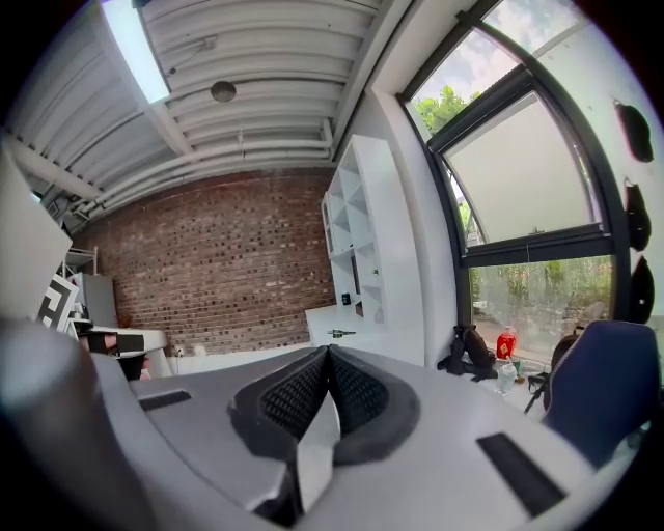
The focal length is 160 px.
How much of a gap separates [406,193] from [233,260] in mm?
1708

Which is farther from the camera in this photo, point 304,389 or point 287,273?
point 287,273

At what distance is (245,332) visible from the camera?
1.526 m

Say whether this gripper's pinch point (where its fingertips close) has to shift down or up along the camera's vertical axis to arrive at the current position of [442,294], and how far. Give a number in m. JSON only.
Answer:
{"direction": "down", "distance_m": 0.098}

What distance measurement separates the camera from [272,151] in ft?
4.642

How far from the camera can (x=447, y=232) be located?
0.868 meters

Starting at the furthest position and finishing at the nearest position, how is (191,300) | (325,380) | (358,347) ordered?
(191,300) → (358,347) → (325,380)

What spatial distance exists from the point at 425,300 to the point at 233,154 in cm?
220.3

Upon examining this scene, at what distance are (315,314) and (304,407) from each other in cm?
135.6

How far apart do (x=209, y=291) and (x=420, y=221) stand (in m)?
2.027

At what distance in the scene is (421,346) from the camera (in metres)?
0.775

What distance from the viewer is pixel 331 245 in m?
1.562

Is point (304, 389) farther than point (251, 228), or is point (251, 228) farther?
point (251, 228)

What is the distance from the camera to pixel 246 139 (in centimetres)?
141.8

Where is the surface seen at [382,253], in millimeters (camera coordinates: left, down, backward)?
(-245, -74, -742)

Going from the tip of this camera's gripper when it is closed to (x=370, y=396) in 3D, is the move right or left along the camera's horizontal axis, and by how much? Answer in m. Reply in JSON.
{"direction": "right", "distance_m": 0.025}

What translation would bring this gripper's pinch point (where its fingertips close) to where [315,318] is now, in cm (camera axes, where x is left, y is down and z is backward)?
(12.3, 35.3, -112.6)

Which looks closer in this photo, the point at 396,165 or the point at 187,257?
the point at 396,165

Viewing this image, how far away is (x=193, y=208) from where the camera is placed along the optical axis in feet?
4.673

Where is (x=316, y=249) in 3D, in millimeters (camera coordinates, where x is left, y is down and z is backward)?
(172, -221, -1777)

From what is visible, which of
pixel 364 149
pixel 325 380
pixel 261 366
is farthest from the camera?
pixel 364 149

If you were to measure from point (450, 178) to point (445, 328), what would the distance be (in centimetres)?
98.1

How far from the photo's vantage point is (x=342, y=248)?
142.0 centimetres

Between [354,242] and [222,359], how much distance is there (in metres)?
1.801

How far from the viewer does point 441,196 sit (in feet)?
2.800

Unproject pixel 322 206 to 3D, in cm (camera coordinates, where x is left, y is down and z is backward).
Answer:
(10.8, -67.8, -164.8)

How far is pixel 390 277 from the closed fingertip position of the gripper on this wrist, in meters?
0.704
